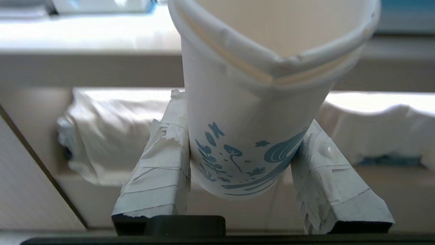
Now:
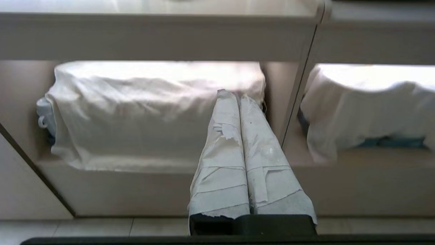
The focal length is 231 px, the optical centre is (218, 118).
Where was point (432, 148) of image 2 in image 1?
[430, 167]
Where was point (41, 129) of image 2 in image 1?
[60, 146]
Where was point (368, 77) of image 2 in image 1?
[364, 99]
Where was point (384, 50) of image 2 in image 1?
[374, 81]
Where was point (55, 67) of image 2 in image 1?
[75, 90]
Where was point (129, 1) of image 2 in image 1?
[145, 38]
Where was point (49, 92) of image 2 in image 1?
[69, 112]
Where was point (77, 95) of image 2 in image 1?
[94, 115]
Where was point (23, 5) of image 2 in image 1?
[56, 43]
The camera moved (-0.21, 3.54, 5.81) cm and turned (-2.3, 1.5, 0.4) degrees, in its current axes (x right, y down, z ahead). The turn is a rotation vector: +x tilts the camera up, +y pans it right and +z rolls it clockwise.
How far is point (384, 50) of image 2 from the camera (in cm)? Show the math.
In image 1: (374, 81)
Lens distortion: small
With the camera's turn undone = (374, 81) rotated by (2.3, -1.5, -0.4) degrees = (366, 71)
Shift in y = 71 − 50 = 21 px
Pixels from centre = 71 − 118 = -47 px
Depth = (focal length × move down − pixels from centre × move ahead) ÷ shift = (231 × 3.54 − (-47) × 5.81) ÷ 21 = (817.74 − (-273.07)) ÷ 21 = 1090.81 ÷ 21 = 51.9 cm
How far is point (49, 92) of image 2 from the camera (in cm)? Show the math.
In image 1: (69, 112)
Lens distortion: small
With the camera's turn undone = (69, 112) rotated by (2.3, -1.5, -0.4) degrees = (60, 104)
Shift in y = 104 − 92 = 12 px
Pixels from centre = 104 − 118 = -14 px
Depth = (focal length × move down − pixels from centre × move ahead) ÷ shift = (231 × 3.54 − (-14) × 5.81) ÷ 12 = (817.74 − (-81.34)) ÷ 12 = 899.08 ÷ 12 = 74.9 cm
